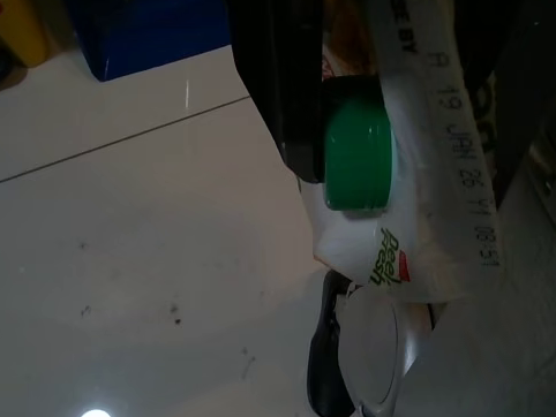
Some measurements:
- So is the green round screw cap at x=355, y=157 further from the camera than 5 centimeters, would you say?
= Yep.
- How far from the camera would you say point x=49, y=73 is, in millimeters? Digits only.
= 650
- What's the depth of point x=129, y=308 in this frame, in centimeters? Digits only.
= 59.6
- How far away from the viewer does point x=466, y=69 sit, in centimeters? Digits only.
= 7.4
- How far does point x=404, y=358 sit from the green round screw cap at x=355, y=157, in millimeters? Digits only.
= 158
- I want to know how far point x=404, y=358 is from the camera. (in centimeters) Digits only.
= 21.1
